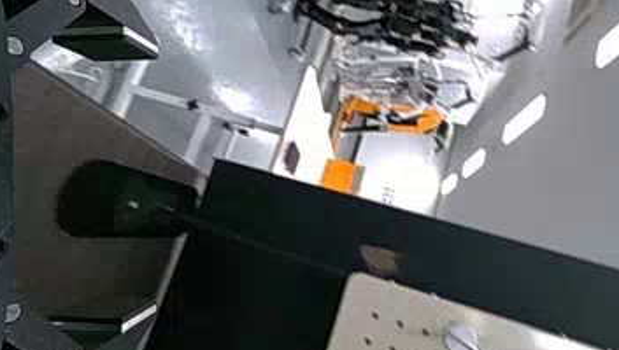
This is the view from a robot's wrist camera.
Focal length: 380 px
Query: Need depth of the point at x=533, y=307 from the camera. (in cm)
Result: It's roughly 47.9 centimetres from the lens.
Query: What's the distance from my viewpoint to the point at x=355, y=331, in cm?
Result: 42.2 centimetres, roughly.
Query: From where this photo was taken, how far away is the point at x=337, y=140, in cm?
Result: Looks like 529.6 centimetres.
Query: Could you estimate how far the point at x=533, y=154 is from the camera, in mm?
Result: About 3963 millimetres.
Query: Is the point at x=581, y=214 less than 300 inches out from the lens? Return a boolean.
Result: True
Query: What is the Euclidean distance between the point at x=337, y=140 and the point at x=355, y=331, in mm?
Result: Somewhere around 4930 millimetres.
